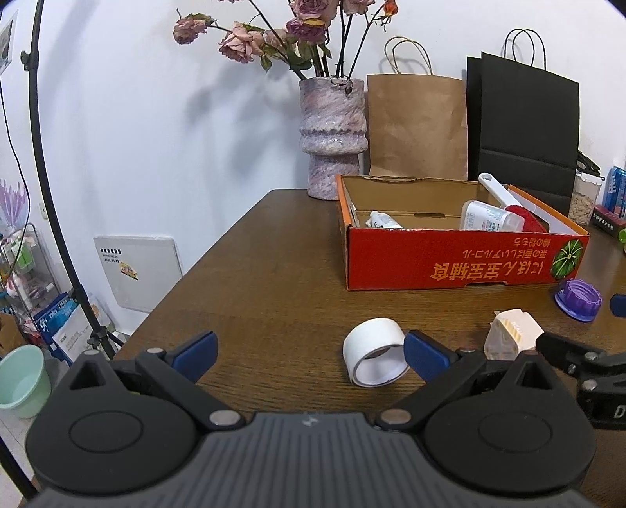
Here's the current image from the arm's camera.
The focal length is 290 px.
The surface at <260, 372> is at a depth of 20.6 cm.
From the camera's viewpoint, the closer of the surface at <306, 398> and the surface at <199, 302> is the surface at <306, 398>.
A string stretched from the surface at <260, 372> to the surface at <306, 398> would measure 4.1 cm.
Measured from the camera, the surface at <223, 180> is 70.8 cm away.
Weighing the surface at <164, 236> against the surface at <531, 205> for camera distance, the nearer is the surface at <531, 205>.
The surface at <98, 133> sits 69.1 cm from the camera.
